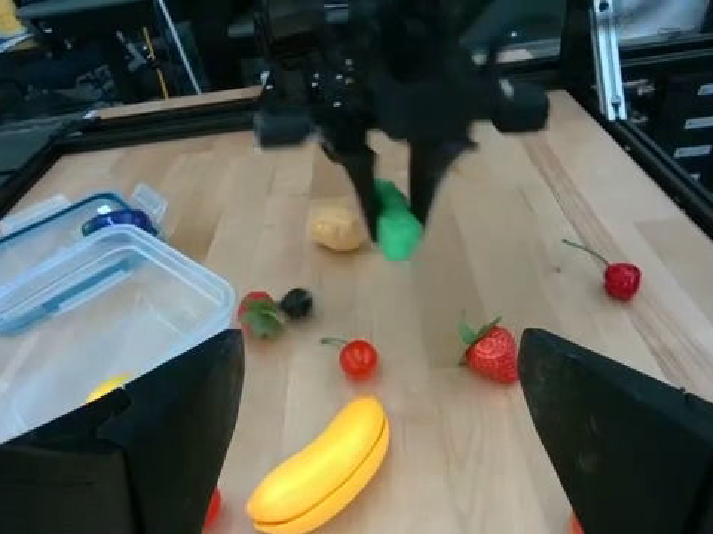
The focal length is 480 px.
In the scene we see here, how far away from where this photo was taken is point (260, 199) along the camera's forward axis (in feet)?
1.69

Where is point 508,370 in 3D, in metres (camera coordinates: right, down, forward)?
(0.092, 0.063, 0.297)

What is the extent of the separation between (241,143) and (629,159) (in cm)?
44.9

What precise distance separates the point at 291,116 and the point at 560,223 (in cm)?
26.5

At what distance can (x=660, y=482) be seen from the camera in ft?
0.21

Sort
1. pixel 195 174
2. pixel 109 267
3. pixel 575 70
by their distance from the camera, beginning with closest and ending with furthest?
pixel 109 267, pixel 195 174, pixel 575 70

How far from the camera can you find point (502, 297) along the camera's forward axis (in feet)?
1.20

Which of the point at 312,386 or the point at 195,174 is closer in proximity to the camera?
the point at 312,386

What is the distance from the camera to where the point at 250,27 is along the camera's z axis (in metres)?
0.89

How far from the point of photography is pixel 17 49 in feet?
5.31

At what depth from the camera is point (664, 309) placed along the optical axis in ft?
1.12

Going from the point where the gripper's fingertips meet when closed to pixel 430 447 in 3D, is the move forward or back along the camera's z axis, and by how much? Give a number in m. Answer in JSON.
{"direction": "forward", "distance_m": 0.168}

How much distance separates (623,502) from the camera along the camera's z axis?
72 mm

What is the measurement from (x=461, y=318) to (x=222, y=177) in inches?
13.70

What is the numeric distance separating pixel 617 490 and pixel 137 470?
0.07 m

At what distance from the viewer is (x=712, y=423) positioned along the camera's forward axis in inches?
2.67

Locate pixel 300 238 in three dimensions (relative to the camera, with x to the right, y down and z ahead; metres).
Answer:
(-0.053, -0.027, 0.451)

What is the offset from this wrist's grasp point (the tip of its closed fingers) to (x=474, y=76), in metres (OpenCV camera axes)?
(0.055, -0.115, 0.133)

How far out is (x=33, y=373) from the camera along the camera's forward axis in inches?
13.81

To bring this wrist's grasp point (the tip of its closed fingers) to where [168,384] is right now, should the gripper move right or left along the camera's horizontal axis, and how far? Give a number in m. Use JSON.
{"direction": "left", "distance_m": 0.034}

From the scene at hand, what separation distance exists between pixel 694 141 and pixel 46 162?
0.89 m

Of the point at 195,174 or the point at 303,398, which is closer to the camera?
the point at 303,398

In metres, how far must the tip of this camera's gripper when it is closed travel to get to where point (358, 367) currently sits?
0.20

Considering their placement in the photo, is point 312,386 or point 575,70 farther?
point 575,70

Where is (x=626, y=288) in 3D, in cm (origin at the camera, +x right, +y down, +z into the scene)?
(18.7, 1.5, 34.4)

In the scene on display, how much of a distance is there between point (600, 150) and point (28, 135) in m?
3.54

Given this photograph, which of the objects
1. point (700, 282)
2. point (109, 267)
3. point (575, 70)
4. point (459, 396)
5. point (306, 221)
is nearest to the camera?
point (459, 396)
